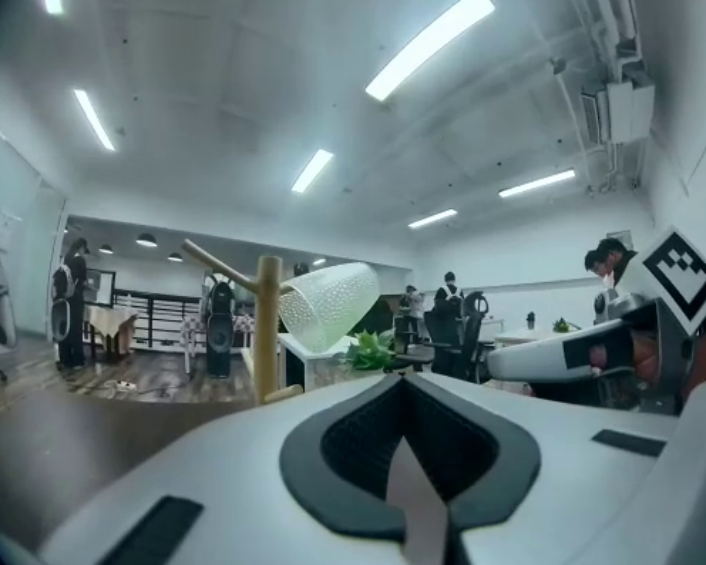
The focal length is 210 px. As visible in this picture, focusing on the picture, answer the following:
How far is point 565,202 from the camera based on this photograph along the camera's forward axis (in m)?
2.751

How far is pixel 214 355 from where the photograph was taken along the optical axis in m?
2.615

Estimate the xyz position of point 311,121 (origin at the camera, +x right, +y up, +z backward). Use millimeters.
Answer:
(-715, 2353, -2754)

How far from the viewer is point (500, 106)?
177.4cm

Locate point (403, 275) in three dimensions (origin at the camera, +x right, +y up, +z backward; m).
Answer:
(1.571, 0.219, -6.588)

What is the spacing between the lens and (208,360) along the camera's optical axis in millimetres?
2613

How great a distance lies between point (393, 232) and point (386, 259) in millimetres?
809

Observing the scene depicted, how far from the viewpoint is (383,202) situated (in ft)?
15.577

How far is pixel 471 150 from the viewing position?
2.676 meters

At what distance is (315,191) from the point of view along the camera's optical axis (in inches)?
179.62

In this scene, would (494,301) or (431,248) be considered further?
(431,248)

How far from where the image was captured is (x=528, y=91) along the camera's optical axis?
55.75 inches

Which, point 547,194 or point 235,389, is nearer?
point 235,389

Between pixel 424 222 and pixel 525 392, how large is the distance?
3.564 metres

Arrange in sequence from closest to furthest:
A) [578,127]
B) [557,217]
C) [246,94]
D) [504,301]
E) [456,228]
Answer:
[578,127] < [246,94] < [557,217] < [504,301] < [456,228]

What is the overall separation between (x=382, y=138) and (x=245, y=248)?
12.449 ft

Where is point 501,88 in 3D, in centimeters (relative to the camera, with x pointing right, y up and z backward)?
(158.5, 224.0, -152.0)

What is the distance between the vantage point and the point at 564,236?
2.835 metres

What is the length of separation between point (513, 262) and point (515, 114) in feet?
9.868

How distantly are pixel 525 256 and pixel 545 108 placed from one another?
292.4 cm

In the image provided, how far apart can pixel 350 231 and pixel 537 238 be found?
4223mm

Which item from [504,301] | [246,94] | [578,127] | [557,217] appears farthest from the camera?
[504,301]

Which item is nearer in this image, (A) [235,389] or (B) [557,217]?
(A) [235,389]
